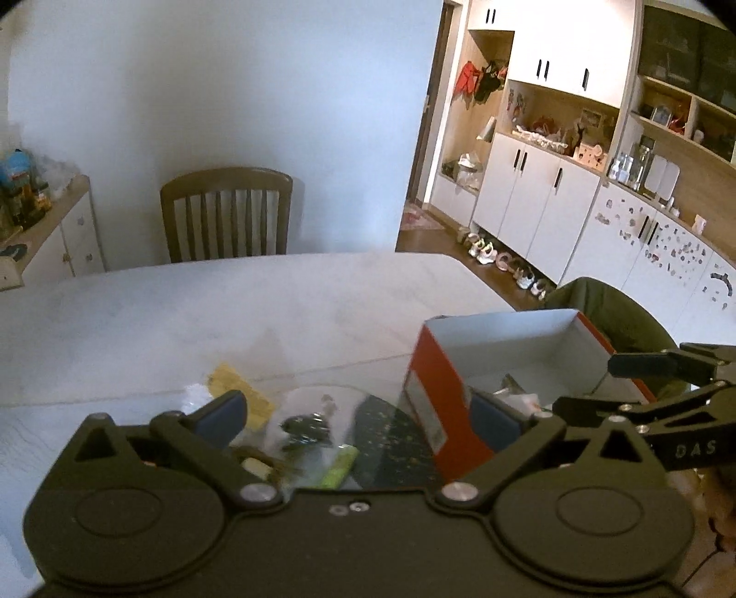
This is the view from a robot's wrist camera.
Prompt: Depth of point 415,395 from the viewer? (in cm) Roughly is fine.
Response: Roughly 38 centimetres

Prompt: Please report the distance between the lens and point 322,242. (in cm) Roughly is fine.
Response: Roughly 139 centimetres

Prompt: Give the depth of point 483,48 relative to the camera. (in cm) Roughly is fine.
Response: Roughly 218 centimetres

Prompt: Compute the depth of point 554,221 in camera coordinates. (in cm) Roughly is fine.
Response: Roughly 188 centimetres

